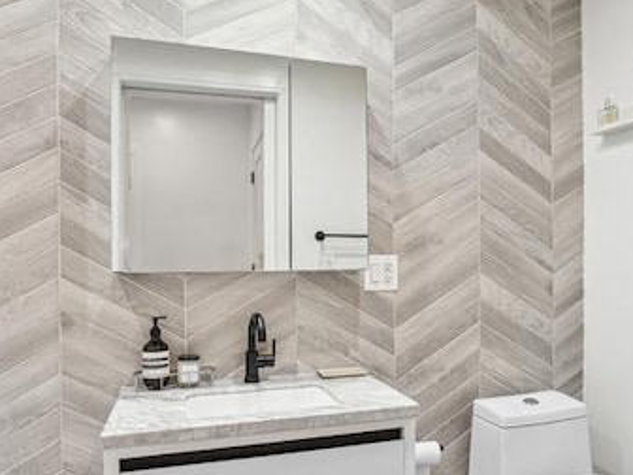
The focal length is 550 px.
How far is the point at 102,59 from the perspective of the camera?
6.21 ft

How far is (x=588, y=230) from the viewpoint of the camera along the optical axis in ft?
7.60

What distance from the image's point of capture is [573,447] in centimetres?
195

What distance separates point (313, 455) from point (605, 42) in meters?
2.00

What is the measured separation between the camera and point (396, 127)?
2.13 m

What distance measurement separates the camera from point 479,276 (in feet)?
7.20

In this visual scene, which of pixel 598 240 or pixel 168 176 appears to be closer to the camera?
pixel 168 176

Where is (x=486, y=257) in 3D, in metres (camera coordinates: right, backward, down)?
(0.71, -2.21, 0.08)

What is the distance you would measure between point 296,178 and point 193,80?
454 millimetres

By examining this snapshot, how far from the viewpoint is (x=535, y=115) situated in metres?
2.31

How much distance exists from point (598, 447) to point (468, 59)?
5.57 ft

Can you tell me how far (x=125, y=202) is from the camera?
1835mm

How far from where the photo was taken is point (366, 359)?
81.5 inches

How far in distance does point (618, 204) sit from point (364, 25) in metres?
1.23

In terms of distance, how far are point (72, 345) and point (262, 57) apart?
1.12m

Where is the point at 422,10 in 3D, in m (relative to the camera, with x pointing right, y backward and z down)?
(0.43, -2.19, -0.88)

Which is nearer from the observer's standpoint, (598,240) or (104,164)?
(104,164)

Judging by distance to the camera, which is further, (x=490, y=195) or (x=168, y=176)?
(x=490, y=195)

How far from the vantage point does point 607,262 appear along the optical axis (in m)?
2.20

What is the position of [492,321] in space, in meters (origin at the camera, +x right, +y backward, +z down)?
(0.73, -2.20, 0.35)

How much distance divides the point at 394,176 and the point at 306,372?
0.81 meters
